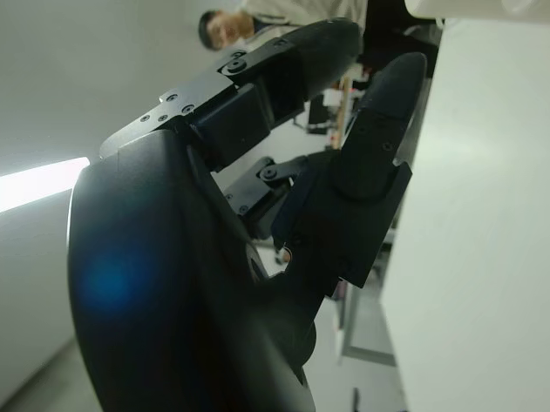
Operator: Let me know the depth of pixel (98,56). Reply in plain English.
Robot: 168.5 centimeters.
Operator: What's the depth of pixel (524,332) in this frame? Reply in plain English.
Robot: Roughly 26.1 centimeters.
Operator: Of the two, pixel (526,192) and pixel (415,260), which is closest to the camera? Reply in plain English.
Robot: Pixel (526,192), by the look of it.
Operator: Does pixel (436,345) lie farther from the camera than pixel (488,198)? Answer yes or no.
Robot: Yes.
